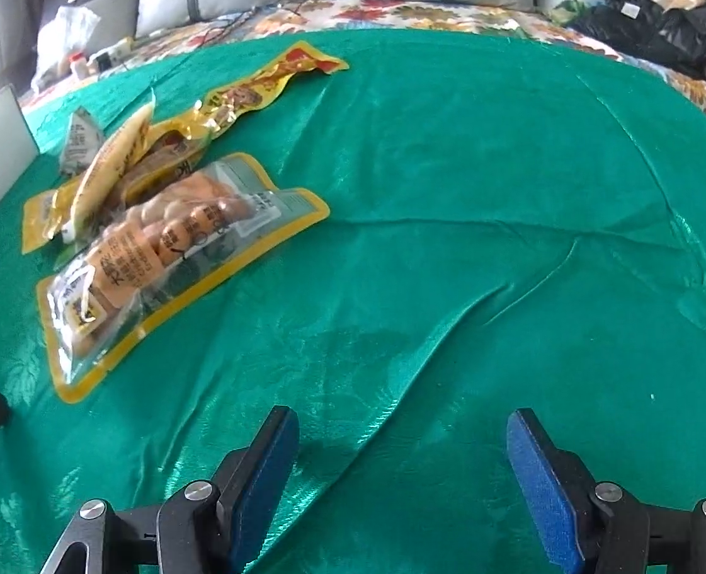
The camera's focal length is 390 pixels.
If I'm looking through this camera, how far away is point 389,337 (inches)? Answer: It's 5.8 in away.
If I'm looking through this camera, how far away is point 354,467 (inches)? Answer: It's 4.6 in away.
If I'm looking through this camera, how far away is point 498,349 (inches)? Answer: It's 5.4 in away.
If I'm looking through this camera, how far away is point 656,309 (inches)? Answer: It's 5.6 in away.
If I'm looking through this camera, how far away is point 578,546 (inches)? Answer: It's 2.1 in away.
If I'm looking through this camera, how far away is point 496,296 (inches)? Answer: It's 6.0 in away.
